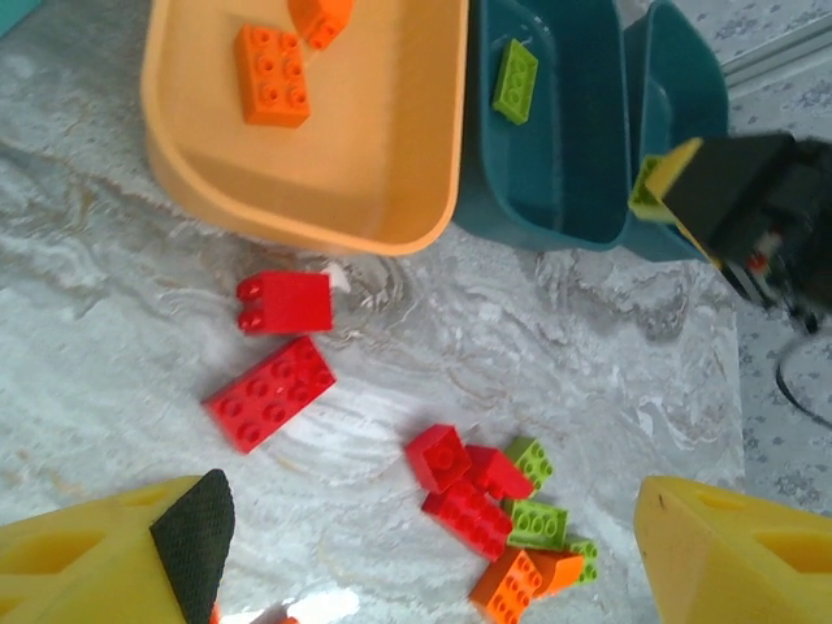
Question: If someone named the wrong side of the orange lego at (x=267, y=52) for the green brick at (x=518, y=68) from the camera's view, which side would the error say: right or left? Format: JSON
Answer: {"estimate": "left"}

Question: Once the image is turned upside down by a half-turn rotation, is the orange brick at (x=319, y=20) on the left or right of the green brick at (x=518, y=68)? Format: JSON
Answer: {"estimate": "right"}

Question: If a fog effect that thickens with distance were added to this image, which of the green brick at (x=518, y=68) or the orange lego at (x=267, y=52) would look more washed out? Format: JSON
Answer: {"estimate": "the green brick"}

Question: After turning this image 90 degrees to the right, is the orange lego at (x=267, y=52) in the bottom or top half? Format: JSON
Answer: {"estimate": "top"}

